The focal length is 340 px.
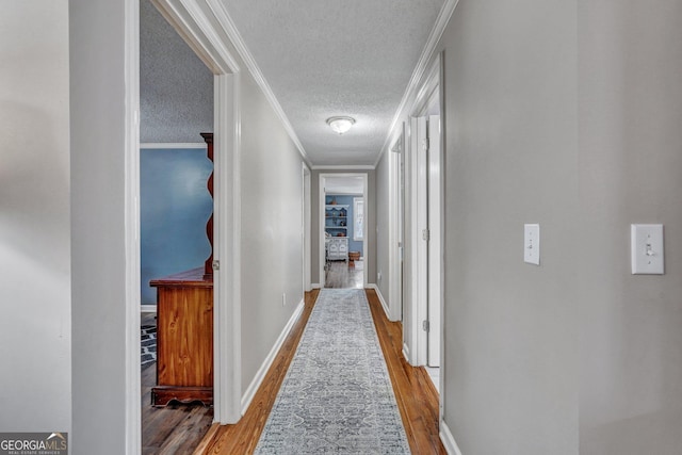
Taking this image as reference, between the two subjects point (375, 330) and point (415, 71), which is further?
point (375, 330)

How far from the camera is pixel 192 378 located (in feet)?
7.23

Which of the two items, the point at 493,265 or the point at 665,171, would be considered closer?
the point at 665,171

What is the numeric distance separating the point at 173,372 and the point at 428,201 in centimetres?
218

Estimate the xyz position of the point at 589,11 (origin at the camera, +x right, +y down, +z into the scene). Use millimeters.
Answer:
(546, -475, 754)

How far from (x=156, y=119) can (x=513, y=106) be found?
3766 mm

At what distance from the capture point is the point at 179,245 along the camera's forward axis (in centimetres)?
474

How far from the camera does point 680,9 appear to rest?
0.74 metres

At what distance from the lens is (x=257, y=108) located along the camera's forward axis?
2.50 meters

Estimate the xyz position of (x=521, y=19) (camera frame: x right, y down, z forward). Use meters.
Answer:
(0.52, -0.60, 1.00)

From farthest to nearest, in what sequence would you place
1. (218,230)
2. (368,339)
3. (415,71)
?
(368,339) → (415,71) → (218,230)

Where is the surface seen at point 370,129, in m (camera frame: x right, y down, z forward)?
(0.33, -1.11, 3.89)

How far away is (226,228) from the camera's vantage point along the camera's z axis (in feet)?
6.47

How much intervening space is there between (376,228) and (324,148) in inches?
73.4

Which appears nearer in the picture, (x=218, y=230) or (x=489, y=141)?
(x=489, y=141)

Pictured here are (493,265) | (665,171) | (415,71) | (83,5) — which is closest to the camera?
(665,171)

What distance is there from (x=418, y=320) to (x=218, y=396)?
1551 millimetres

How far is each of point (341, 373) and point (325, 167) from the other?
166 inches

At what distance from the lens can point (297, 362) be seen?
9.32 feet

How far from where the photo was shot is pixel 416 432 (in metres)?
1.89

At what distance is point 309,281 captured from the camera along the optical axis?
5.98 metres

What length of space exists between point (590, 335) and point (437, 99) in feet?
6.66

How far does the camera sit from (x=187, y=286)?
2.16 metres
